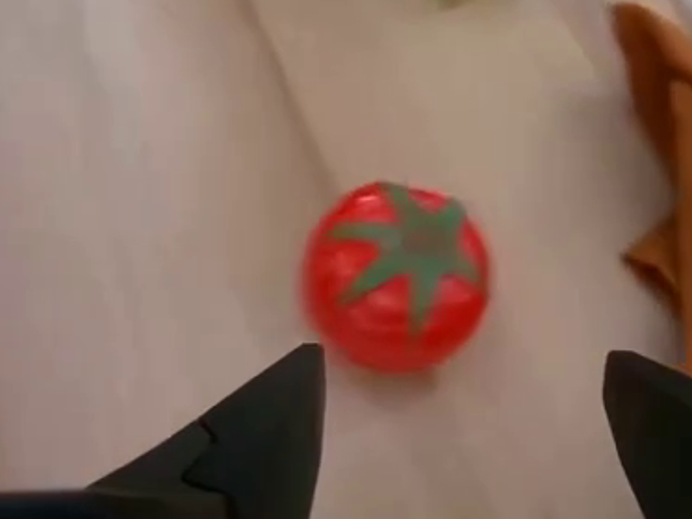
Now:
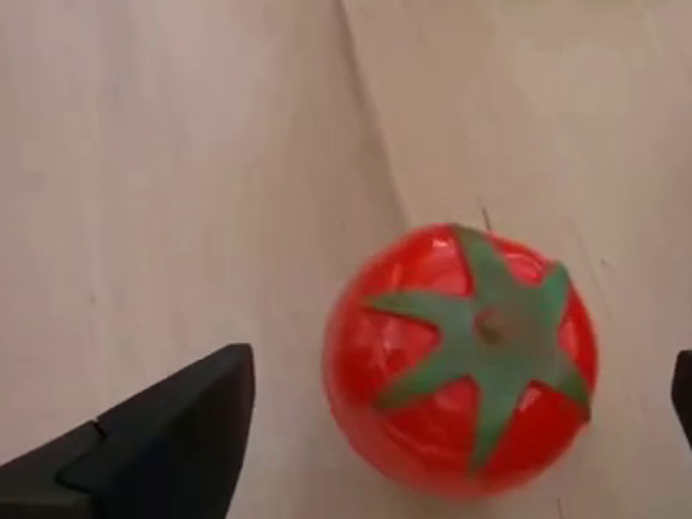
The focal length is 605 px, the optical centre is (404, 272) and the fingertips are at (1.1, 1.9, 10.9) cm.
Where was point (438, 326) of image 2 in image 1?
[376, 245]
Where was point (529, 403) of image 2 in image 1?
[445, 288]
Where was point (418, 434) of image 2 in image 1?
[374, 318]
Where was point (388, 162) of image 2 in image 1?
[319, 154]
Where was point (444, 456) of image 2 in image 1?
[394, 331]
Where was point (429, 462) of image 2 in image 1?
[384, 338]
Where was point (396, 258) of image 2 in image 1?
[340, 210]
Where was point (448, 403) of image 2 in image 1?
[391, 293]
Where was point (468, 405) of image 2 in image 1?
[405, 292]
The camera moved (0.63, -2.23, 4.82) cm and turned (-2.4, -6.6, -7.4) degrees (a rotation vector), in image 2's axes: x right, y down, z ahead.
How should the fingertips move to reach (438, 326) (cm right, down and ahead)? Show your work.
Same point in image 1: (376, 245)
Lens distortion: small
Corrected for the turn = (376, 245) rotated by (2.4, 6.6, 7.4) degrees = (451, 221)
Parallax in y = 221 - 326 = -105 px
Pixels from centre = 221 - 272 = -51 px
Depth = (focal length * move down - pixels from centre * move ahead) / parallax = (605 * (-2.23) - (-51) * 4.82) / (-105) = (-1349.15 - (-245.82)) / (-105) = -1103.33 / (-105) = 10.5 cm
Right of the camera = (x - centre x) * depth / focal length = (438 - 404) * 10.5 / 605 = 0.6 cm
Down from the camera = (y - centre y) * depth / focal length = (326 - 272) * 10.5 / 605 = 0.9 cm
From the fingertips = (right, down, depth) - fingertips = (0.6, 0.9, 10.5) - (1.1, 1.9, 10.9) = (-0.5, -1.0, -0.4) cm
Would closing now pinch that exact spot? maybe
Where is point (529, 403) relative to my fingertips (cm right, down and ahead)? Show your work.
Same point in image 1: (445, 288)
Lens distortion: small
Corrected for the turn = (445, 288) rotated by (2.4, 6.6, 7.4) degrees = (515, 273)
Parallax in y = 273 - 403 = -130 px
Pixels from centre = 273 - 272 = 1 px
Depth = (focal length * move down - pixels from centre * move ahead) / parallax = (605 * (-2.23) - 1 * 4.82) / (-130) = (-1349.15 - 4.82) / (-130) = -1353.97 / (-130) = 10.4 cm
Right of the camera = (x - centre x) * depth / focal length = (529 - 404) * 10.4 / 605 = 2.1 cm
Down from the camera = (y - centre y) * depth / focal length = (403 - 272) * 10.4 / 605 = 2.3 cm
From the fingertips = (right, down, depth) - fingertips = (2.1, 2.3, 10.4) - (1.1, 1.9, 10.9) = (1.0, 0.4, -0.5) cm
Would closing now pinch that exact spot? yes
